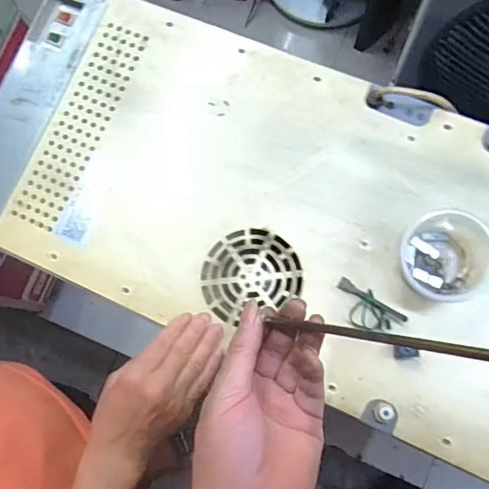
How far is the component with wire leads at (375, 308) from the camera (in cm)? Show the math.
Endpoints: (339, 279), (404, 323)
Actual span: about 7.3 cm
Span in the image = sqrt((404 - 339)^2 + (323 - 279)^2) = 78 px
Focal length: about 470 px
Depth = focal length * actual span / span in the image = 470 * 7.3 / 78 = 44.0 cm
